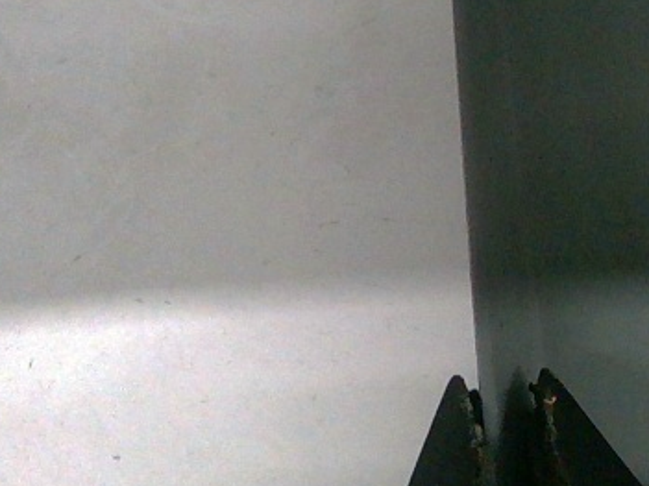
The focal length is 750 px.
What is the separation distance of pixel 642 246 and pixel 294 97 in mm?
179

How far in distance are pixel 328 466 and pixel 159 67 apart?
0.171 meters

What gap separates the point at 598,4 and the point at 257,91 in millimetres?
157

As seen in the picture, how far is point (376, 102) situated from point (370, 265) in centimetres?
6.8

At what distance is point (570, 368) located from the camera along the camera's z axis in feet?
0.355

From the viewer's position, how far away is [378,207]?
0.240 m

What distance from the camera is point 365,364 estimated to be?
0.211 m

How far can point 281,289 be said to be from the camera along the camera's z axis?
230 mm

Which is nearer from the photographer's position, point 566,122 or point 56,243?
point 566,122

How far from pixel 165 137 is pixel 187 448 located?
0.115 meters

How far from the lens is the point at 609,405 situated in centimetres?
10.5

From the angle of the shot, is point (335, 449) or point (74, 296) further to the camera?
point (74, 296)

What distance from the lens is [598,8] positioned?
5.59 inches

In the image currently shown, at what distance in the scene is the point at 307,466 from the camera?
199 mm

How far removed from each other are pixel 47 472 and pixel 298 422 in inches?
2.70

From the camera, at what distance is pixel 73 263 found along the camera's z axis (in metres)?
0.252

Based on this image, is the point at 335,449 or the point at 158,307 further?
the point at 158,307

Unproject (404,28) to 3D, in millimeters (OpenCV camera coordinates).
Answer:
(30, -83, 284)

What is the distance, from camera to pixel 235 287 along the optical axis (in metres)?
0.234

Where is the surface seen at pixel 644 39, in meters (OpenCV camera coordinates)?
(0.061, -0.039, 0.136)

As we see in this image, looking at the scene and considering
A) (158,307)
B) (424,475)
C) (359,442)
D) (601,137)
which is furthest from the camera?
(158,307)

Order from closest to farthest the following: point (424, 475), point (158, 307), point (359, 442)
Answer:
point (424, 475)
point (359, 442)
point (158, 307)

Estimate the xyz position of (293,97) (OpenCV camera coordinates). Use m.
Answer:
(-0.011, -0.053, 0.274)
